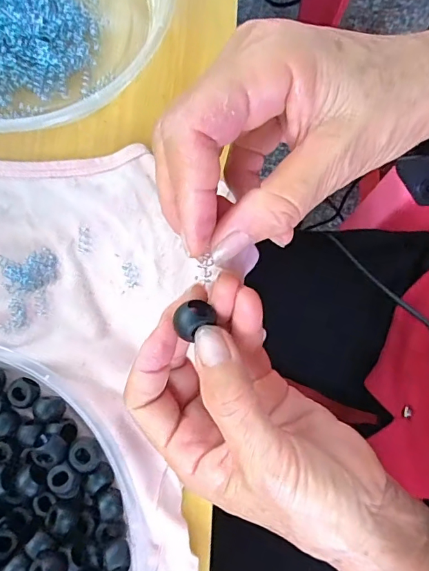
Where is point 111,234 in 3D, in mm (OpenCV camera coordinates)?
(-67, -34, 293)

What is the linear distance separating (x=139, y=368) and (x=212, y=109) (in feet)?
0.367

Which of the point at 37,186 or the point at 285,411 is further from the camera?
the point at 37,186

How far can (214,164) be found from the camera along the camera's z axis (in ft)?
0.518

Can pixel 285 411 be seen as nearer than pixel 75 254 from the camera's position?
Yes

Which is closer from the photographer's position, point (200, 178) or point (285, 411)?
point (200, 178)

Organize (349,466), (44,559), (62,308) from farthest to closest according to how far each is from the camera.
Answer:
(62,308)
(44,559)
(349,466)

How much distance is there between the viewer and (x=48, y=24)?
30.0 cm

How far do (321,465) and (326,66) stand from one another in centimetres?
15.4

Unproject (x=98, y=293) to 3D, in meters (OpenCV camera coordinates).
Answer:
(-0.074, 0.005, 0.287)

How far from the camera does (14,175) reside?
0.300 meters

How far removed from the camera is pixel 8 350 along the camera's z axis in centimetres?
27.5

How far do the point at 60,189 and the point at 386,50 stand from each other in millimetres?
214

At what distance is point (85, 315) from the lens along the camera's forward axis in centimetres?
28.3

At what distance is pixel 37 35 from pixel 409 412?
1.261ft

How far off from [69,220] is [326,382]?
0.287m

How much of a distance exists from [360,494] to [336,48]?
0.577 ft

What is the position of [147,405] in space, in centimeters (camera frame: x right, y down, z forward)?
(-3.0, 5.4, 20.5)

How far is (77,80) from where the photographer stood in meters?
0.307

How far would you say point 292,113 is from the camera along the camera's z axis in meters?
0.160

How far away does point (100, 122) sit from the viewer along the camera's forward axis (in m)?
0.311

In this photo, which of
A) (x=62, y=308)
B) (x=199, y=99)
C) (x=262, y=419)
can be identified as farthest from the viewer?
(x=62, y=308)

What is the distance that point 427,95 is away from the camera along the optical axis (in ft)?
0.541
